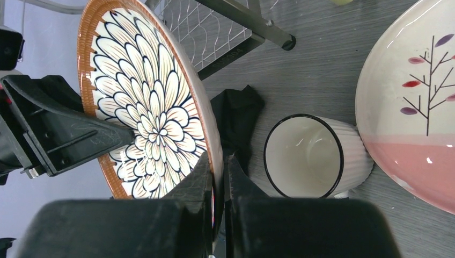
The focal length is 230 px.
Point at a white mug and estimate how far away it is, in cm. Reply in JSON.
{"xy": [318, 161], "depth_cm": 31.2}
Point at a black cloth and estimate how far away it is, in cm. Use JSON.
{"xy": [237, 105], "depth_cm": 37.8}
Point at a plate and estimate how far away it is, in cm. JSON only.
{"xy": [405, 95], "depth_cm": 22.3}
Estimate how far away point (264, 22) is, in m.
0.304
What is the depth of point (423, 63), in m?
0.215
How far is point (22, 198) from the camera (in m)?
0.604
